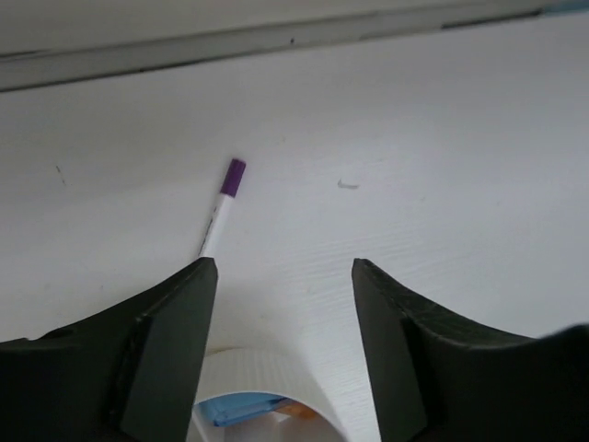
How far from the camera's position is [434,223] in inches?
12.80

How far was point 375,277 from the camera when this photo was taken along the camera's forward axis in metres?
0.12

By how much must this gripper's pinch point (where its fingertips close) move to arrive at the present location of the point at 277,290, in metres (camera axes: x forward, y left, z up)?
(0.154, 0.011, -0.038)

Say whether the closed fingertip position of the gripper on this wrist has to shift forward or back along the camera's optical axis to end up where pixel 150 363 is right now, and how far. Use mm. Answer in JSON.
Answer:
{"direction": "back", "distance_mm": 65}

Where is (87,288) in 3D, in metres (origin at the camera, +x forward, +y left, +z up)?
(0.279, 0.163, -0.049)

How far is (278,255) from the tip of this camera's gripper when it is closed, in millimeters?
154

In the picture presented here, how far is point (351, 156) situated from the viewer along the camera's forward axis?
311mm

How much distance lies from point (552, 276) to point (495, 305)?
67 mm

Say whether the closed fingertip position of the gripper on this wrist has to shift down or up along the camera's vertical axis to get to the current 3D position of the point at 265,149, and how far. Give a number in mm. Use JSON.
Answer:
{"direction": "up", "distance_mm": 80}

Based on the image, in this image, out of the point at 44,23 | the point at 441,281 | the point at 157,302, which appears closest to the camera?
the point at 157,302

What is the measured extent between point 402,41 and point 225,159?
0.19m

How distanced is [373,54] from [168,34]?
172 millimetres

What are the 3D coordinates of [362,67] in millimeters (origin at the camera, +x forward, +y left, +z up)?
(311, -56, 137)

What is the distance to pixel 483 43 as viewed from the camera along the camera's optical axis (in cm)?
33.0

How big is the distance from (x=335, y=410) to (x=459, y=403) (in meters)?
0.29

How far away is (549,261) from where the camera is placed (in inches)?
13.62

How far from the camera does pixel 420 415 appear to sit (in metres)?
0.07

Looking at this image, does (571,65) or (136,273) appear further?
(571,65)

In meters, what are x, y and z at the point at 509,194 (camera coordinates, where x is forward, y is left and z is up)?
(0.337, -0.200, 0.030)

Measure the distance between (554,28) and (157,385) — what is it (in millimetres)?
442

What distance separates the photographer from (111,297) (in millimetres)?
282

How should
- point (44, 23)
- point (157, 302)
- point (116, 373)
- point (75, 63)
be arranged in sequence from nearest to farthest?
1. point (116, 373)
2. point (157, 302)
3. point (44, 23)
4. point (75, 63)

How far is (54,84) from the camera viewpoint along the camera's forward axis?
0.28m

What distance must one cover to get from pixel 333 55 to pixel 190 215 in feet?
0.59

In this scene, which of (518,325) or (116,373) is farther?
(518,325)

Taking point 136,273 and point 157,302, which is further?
point 136,273

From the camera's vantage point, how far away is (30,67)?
27.3 cm
